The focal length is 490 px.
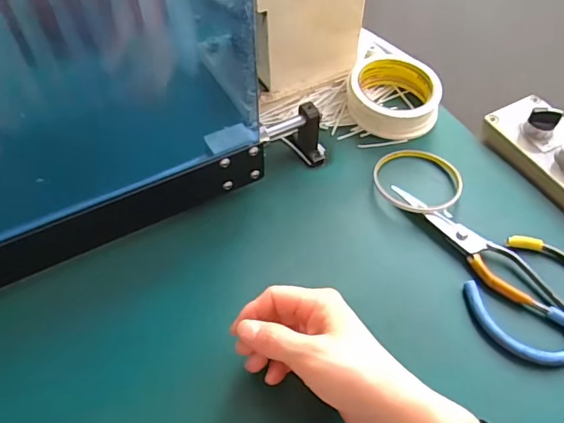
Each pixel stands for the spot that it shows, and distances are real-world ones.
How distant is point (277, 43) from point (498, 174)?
25.1 centimetres

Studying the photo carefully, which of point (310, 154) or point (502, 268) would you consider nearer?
point (502, 268)

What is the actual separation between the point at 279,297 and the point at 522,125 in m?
0.328

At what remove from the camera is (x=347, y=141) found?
49.8cm

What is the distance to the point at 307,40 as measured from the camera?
497 mm

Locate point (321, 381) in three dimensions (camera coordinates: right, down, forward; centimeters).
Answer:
(2.3, 9.8, 28.3)

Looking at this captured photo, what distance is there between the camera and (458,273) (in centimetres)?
40.7

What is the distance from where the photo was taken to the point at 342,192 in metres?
0.463

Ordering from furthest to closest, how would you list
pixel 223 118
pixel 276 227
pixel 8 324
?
pixel 223 118, pixel 276 227, pixel 8 324

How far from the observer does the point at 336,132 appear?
503 mm

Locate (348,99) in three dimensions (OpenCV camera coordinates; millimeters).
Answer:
(72, -120, 525)

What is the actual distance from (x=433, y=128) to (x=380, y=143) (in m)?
0.061

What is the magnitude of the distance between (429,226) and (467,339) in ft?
0.327

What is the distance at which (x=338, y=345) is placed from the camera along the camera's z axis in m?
0.289

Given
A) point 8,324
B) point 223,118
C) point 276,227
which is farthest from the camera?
point 223,118

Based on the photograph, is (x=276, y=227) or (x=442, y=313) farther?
(x=276, y=227)

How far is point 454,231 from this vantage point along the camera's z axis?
42.3 centimetres

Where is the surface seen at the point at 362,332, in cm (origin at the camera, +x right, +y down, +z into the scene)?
(5.0, 7.6, 30.6)

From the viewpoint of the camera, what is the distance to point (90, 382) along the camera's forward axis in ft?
1.258

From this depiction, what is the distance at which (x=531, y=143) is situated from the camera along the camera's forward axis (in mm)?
482

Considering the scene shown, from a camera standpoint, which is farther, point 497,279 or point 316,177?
point 316,177

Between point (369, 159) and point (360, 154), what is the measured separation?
0.035ft

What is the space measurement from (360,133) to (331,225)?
11.4 centimetres
